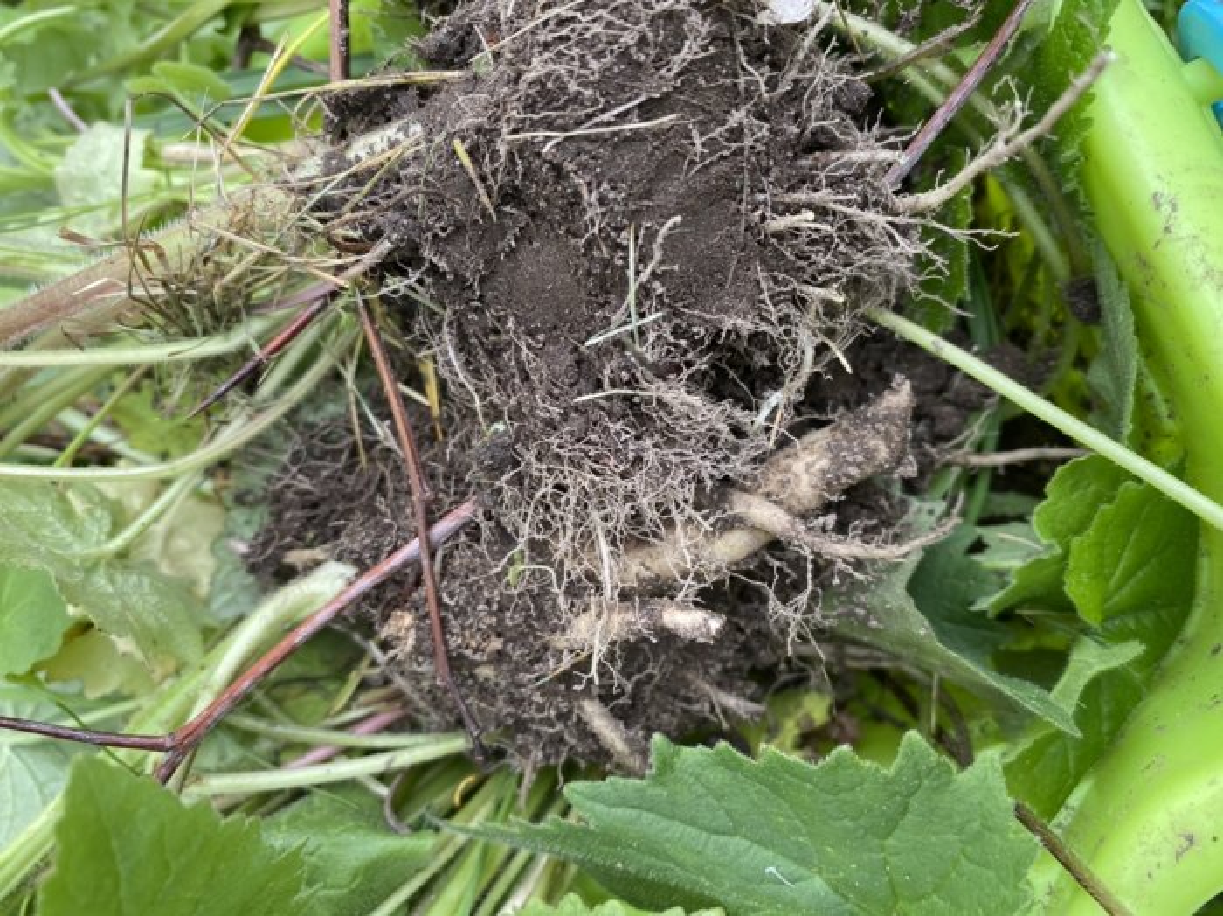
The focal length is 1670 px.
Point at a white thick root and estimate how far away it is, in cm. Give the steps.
Pixel: (783, 497)
Edges: (622, 588), (912, 406)
Size in pixels = sqrt((912 - 622)^2 + (588 - 406)^2) = 342 px
True size ≈ 8.1 cm
Depth = focal length * true size / size in pixels = 1670 * 8.1 / 342 = 39.6 cm
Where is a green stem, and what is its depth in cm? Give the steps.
Pixel: (331, 768)
Edges: (184, 792), (467, 747)
Size in pixels = sqrt((467 - 184)^2 + (792 - 747)^2) = 287 px
True size ≈ 7.4 cm
Depth = focal length * true size / size in pixels = 1670 * 7.4 / 287 = 43.1 cm
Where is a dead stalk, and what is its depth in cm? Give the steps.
Pixel: (420, 518)
Edges: (360, 301), (479, 756)
Size in pixels = sqrt((479 - 360)^2 + (756 - 301)^2) = 470 px
True size ≈ 11.6 cm
Depth = focal length * true size / size in pixels = 1670 * 11.6 / 470 = 41.2 cm
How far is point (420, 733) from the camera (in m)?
0.445
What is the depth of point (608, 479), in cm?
39.0
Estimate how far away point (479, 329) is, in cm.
39.9
